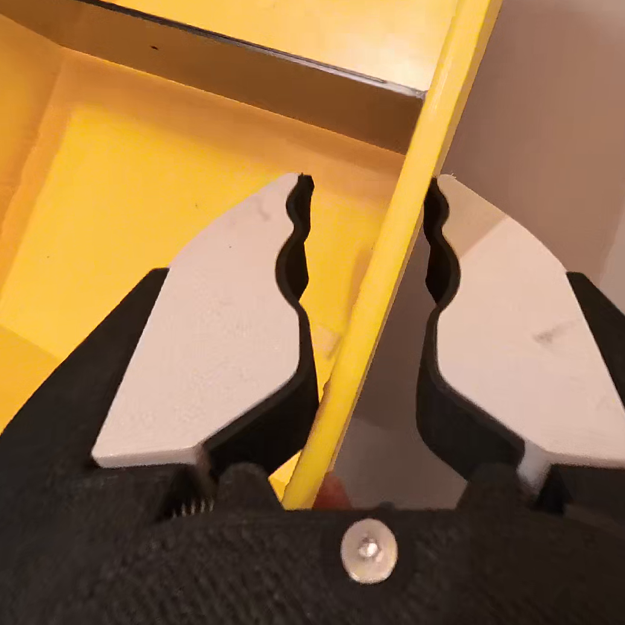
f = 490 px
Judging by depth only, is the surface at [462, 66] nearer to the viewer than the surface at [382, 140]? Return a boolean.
True
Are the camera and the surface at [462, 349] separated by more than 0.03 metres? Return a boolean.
True
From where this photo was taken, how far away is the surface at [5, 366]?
0.210 metres
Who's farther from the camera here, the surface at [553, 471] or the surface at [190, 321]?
The surface at [190, 321]
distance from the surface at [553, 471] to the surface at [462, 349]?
0.021 metres
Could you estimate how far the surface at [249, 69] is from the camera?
0.139 metres
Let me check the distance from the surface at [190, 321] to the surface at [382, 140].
0.105 metres
